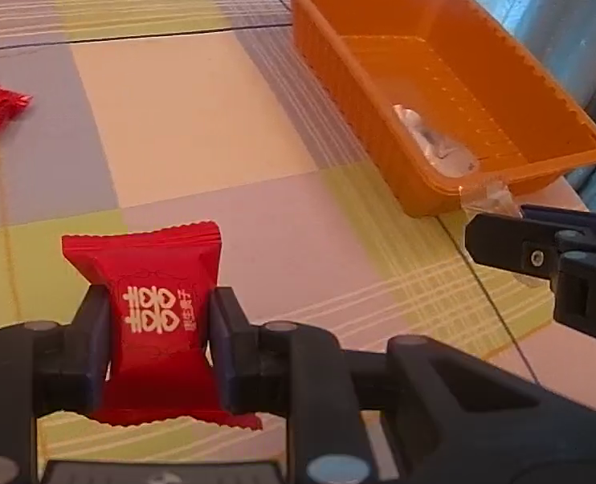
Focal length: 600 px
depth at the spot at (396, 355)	0.102 m.
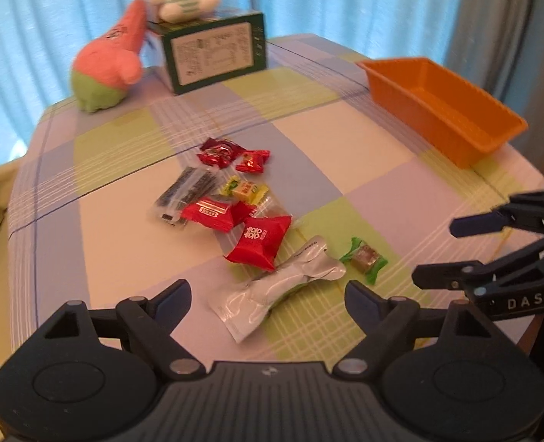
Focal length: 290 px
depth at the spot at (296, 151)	0.368 m.
